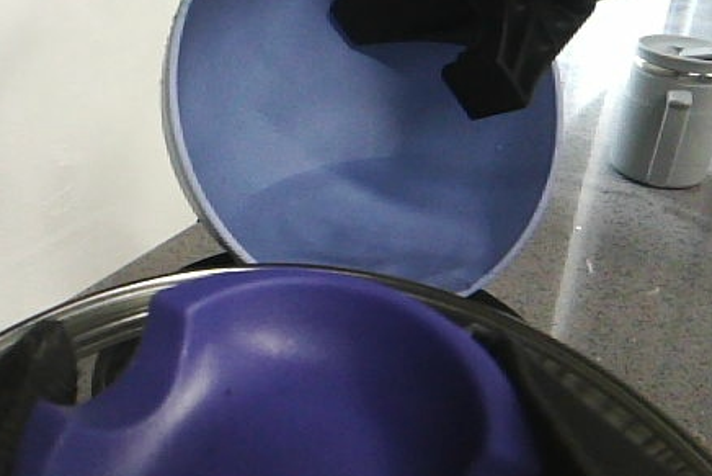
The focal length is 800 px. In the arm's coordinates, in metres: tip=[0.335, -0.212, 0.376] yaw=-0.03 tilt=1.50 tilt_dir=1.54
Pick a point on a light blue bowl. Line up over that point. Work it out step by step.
Light blue bowl: at (325, 152)
Where the gripper would land: (271, 382)
Error right in the picture ≈ 0.025 m
Error up in the picture ≈ 0.207 m
Picture right, in the arm's axes = (cos(yaw), sin(yaw)) = (cos(-0.03), sin(-0.03)) = (1.000, -0.030)
Picture up, in the arm's axes = (-sin(yaw), cos(yaw)) = (0.030, 1.000)
Move = error right * picture right + error up * picture up = 0.025 * (1.000, -0.030) + 0.207 * (0.030, 1.000) = (0.031, 0.206) m
Goal = tip + move = (0.335, -0.212) + (0.031, 0.206) = (0.366, -0.006) m
Distance to move = sqrt(0.031^2 + 0.206^2) = 0.208 m
Lined up already (within 0.02 m)? 0.208 >= 0.02, so no
